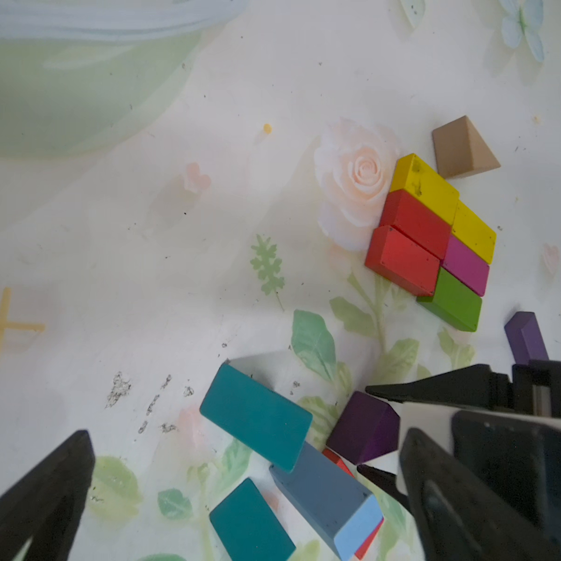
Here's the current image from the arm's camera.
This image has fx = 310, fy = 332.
Relative to the camera, the tan triangle at pixel x=463, y=148 sits at a depth of 259 millimeters.
Depth aside, aligning with the tan triangle at pixel x=463, y=148 needs a move of 175 millimeters to the right and 56 millimeters up.
The brick slab at pixel x=432, y=238 is located 223 millimeters from the end effector's fingertips.
